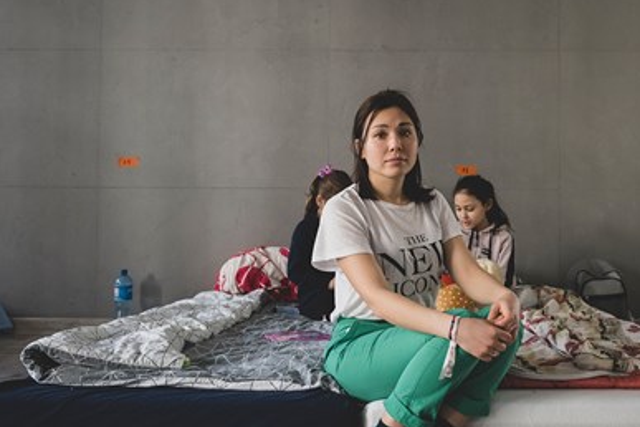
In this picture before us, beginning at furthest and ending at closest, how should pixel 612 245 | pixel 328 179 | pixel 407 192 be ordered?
1. pixel 612 245
2. pixel 328 179
3. pixel 407 192

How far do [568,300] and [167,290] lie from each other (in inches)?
94.8

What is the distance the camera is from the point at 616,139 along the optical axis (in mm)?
4049

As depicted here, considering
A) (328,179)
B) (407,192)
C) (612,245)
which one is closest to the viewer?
(407,192)

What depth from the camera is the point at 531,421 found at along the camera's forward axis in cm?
178

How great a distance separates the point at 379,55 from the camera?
4176mm

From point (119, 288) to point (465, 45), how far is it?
2509 mm

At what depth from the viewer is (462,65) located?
413 centimetres

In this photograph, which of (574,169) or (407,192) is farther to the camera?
(574,169)

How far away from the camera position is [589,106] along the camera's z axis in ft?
13.3

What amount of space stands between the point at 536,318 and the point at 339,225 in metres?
1.02

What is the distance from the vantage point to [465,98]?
413 centimetres

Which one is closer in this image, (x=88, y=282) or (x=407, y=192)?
(x=407, y=192)

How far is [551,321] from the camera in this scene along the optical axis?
7.66 feet

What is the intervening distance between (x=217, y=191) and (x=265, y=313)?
4.08 ft

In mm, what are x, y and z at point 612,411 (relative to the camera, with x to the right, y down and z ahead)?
(756, 511, 1765)

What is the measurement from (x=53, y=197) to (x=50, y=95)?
0.63 meters

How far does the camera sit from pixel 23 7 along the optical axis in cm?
438

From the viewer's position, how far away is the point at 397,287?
5.99 feet

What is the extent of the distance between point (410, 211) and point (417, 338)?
0.38 m

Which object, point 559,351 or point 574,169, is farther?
point 574,169

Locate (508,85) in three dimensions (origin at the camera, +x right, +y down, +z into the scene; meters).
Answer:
(1.14, -0.77, 4.11)

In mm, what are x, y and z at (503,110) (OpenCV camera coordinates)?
(1107, -623, 4110)
